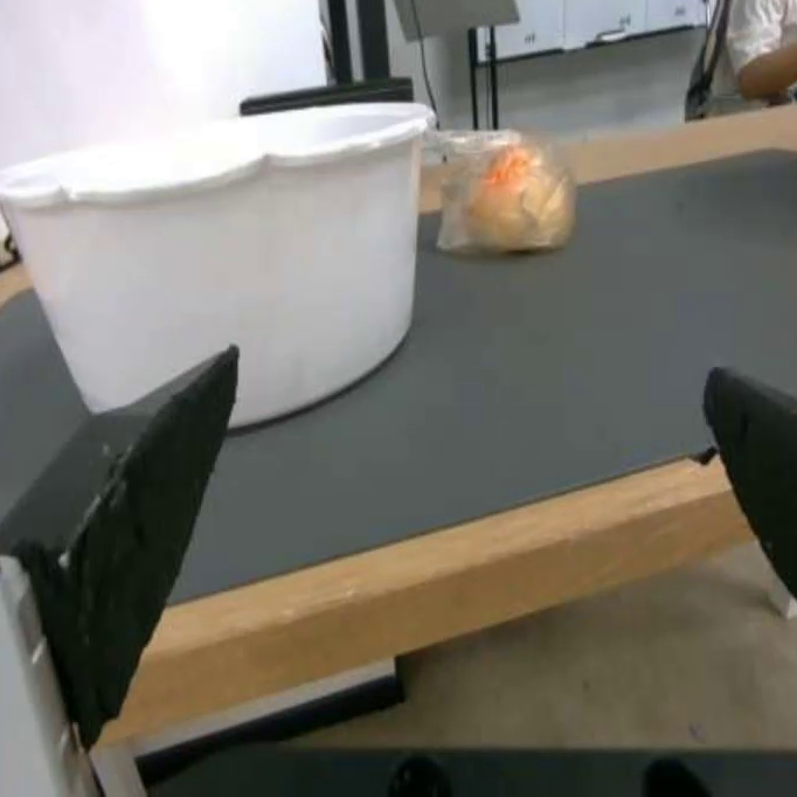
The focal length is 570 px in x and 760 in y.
Judging by the image, how wide do you think the bun is? Give it in inches.
That'd be about 4.1 in.
I want the one farther from the camera, the bowl or the bun.
Probably the bun.
